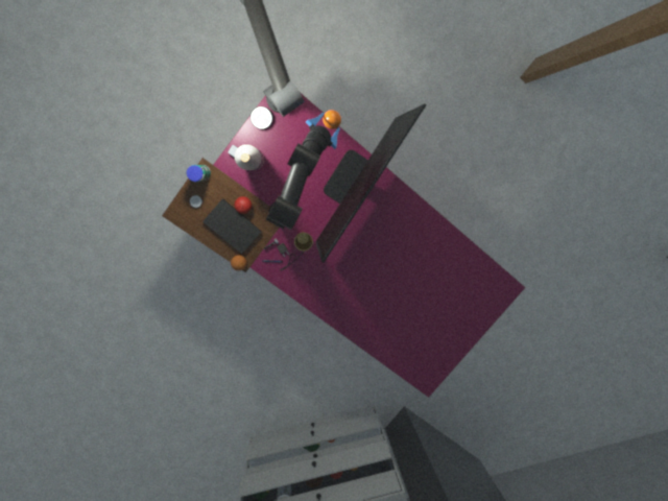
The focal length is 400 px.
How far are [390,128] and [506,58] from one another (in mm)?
1380

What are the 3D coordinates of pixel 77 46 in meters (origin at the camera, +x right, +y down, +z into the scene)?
(-1.378, -1.097, 2.150)

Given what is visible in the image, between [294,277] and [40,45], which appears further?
[40,45]

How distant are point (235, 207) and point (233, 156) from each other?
20.4cm

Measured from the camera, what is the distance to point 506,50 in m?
2.382

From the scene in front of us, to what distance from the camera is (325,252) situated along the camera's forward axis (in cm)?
132.9

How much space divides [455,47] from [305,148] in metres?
1.694

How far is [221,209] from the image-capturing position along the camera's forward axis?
5.430ft

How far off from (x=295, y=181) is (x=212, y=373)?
6.258 feet

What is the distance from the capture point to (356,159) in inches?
66.33

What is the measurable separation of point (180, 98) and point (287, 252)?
1207 mm

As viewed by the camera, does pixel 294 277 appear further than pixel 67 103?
No

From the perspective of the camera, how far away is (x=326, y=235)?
1.492m

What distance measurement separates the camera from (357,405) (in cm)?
276.2

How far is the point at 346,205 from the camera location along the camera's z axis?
4.825 feet

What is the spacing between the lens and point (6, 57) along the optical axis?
2.128 meters

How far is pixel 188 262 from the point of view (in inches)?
96.25

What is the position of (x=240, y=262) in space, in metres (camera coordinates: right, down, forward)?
(-0.390, 0.050, 1.669)

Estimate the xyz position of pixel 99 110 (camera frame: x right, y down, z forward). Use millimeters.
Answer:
(-1303, -781, 2224)

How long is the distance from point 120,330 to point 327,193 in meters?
1.688

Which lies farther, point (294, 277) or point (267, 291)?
point (267, 291)
